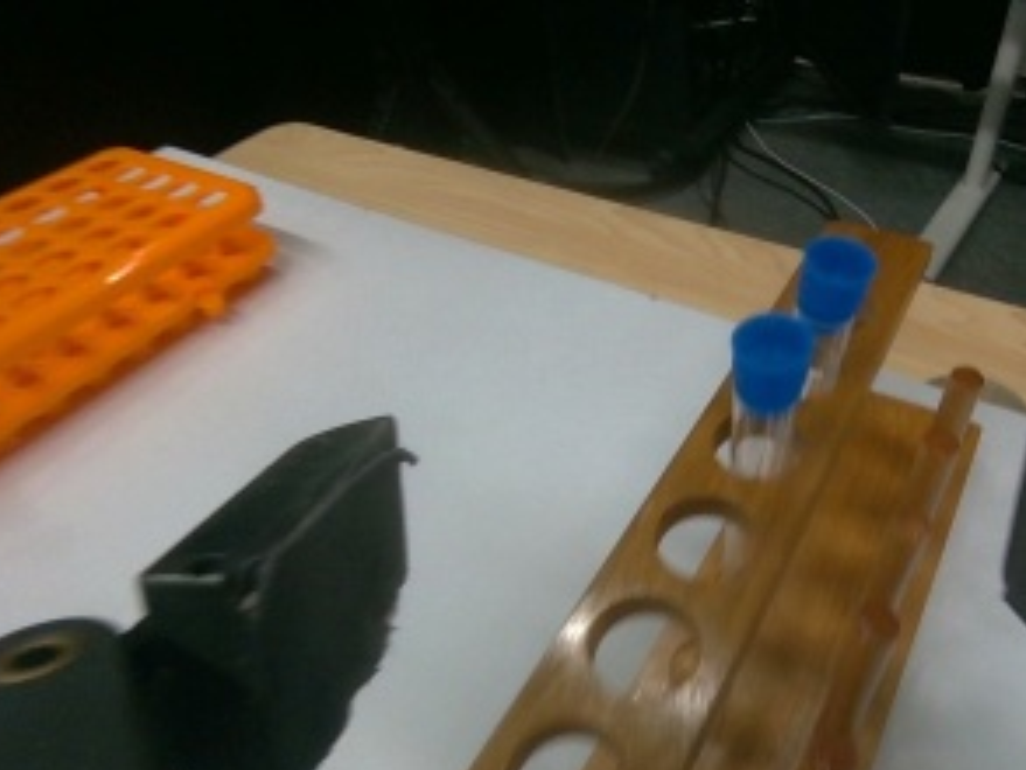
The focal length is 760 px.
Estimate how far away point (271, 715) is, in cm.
6.3
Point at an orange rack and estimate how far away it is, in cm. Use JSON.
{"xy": [82, 271], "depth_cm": 34.0}
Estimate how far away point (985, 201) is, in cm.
156.3
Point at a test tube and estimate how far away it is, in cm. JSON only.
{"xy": [772, 337], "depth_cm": 15.4}
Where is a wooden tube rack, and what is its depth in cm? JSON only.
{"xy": [737, 736], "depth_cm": 20.7}
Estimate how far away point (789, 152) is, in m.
1.782
